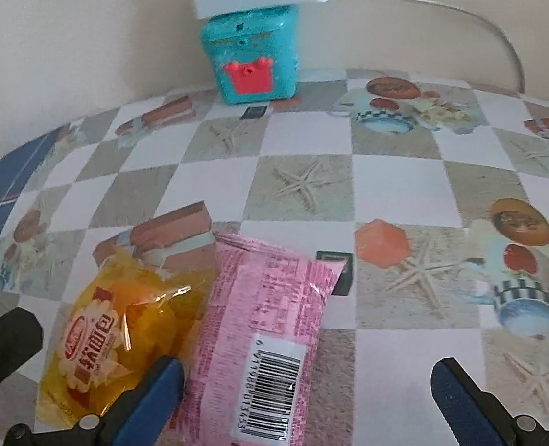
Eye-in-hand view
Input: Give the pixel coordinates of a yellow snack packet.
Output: <119, 331>
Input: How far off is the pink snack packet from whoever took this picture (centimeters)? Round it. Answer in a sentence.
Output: The pink snack packet appears at a camera distance of 10 cm.
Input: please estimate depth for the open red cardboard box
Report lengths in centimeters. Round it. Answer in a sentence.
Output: I'd need a view that shows the open red cardboard box, and this one doesn't.
